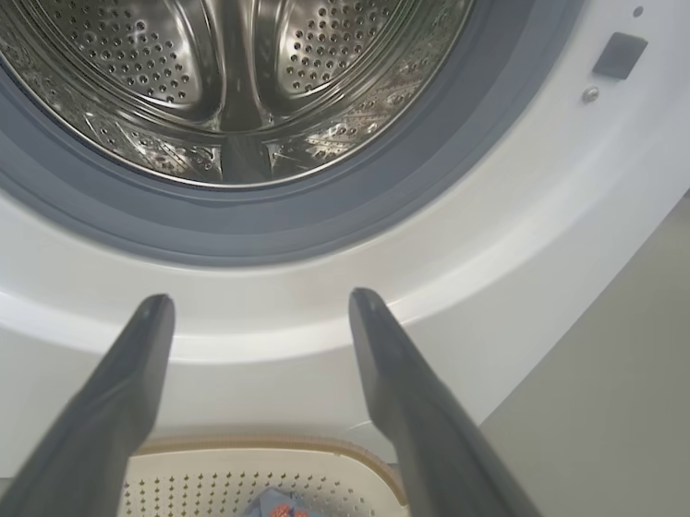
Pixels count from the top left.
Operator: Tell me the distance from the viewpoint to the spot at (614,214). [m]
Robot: 0.306 metres
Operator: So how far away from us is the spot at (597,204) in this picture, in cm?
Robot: 29.6 centimetres
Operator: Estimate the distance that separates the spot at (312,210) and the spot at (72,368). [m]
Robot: 0.196 metres
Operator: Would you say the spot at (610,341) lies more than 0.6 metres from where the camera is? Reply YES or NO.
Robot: YES
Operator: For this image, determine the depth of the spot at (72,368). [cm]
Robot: 29.2 centimetres
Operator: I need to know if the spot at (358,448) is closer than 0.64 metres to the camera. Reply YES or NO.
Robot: YES
